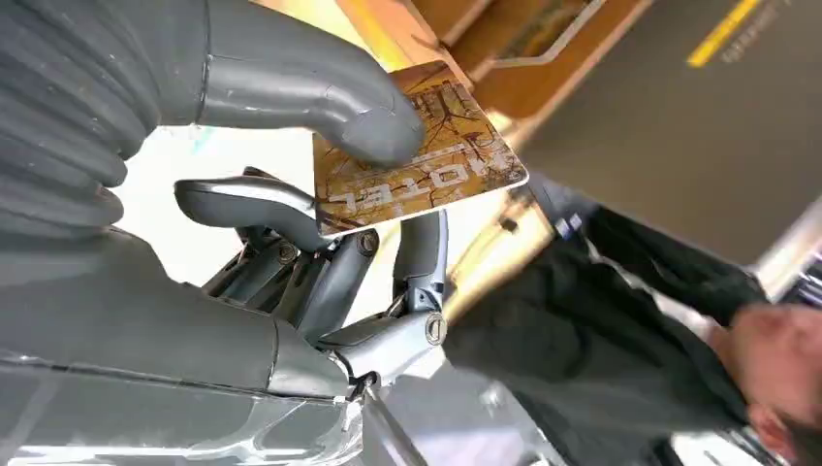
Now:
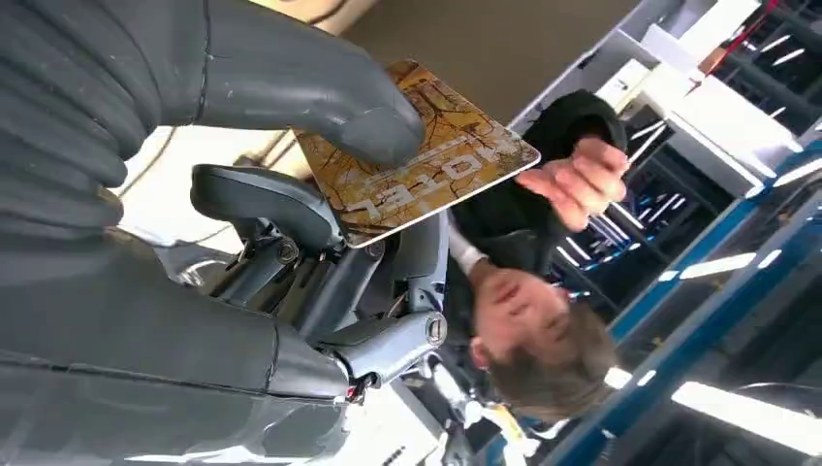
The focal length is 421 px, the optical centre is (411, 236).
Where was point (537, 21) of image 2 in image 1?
[803, 79]
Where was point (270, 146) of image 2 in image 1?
[459, 261]
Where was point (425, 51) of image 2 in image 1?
[638, 142]
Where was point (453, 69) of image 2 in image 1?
[685, 156]
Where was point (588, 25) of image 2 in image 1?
out of view
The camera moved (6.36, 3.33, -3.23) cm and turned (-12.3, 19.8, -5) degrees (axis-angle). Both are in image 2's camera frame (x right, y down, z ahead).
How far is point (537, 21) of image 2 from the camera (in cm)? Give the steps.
Same point in image 1: (803, 79)
Lens distortion: small
Corrected for the turn = (803, 79) rotated by (12.3, -19.8, 5) degrees = (624, 41)
Disparity in x = 624 - 537 = 87 px
Pixels from centre = 624 - 411 = 213 px
Depth = (focal length * move right - pixels from centre * move ahead) / disparity = (421 * 6.36 - 213 * (-3.23)) / 87 = (2677.56 - (-687.99)) / 87 = 3365.55 / 87 = 38.7 cm
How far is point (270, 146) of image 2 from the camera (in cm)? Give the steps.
Same point in image 1: (459, 261)
Lens distortion: small
Corrected for the turn = (459, 261) rotated by (12.3, -19.8, 5) degrees = (312, 166)
Disparity in x = 312 - 270 = 42 px
Pixels from centre = 312 - 411 = -99 px
Depth = (focal length * move right - pixels from centre * move ahead) / disparity = (421 * 6.36 - (-99) * (-3.23)) / 42 = (2677.56 - 319.77) / 42 = 2357.79 / 42 = 56.1 cm
